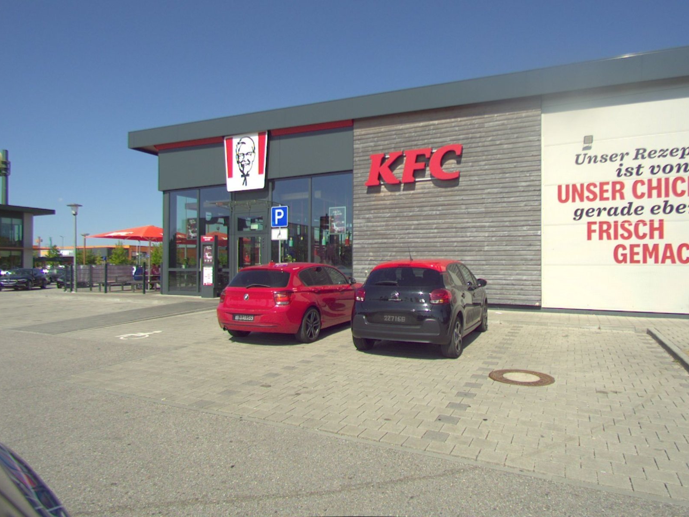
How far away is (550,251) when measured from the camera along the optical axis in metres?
10.8

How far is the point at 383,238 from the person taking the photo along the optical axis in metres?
12.8

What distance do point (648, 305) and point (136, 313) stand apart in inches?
514

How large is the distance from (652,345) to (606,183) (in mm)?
4665

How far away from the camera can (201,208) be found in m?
16.8

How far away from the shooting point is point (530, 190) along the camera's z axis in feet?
35.9

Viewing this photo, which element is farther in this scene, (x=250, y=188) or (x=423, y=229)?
(x=250, y=188)

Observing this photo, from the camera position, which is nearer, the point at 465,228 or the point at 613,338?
the point at 613,338

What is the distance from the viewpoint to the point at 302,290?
24.9 ft

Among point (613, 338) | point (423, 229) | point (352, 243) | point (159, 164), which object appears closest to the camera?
point (613, 338)

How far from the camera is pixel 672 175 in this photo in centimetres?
959

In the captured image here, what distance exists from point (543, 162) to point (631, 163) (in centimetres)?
196

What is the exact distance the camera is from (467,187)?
11.6m

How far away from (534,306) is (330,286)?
5.77 metres

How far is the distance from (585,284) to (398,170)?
5.84 metres

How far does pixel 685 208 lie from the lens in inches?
373

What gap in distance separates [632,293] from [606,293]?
530mm

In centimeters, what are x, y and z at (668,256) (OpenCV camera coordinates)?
(745, -5, 960)

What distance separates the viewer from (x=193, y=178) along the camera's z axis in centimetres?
1655

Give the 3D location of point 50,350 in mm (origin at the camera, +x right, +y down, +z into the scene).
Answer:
(-5076, 1535, 7635)

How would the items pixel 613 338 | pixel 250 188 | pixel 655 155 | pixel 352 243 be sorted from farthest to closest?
pixel 250 188 → pixel 352 243 → pixel 655 155 → pixel 613 338

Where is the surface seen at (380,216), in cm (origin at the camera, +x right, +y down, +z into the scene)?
(110, -125, 1290)

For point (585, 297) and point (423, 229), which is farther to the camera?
point (423, 229)
